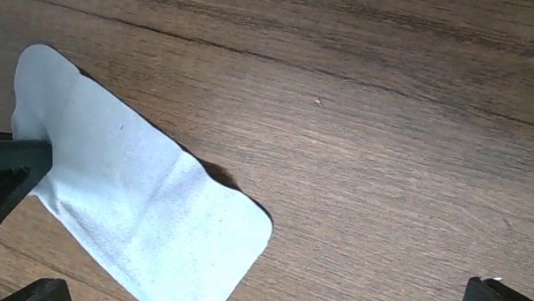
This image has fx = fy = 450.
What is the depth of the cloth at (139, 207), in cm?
21.5
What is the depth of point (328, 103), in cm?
15.8
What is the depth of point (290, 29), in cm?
15.6
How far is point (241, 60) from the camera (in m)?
0.17
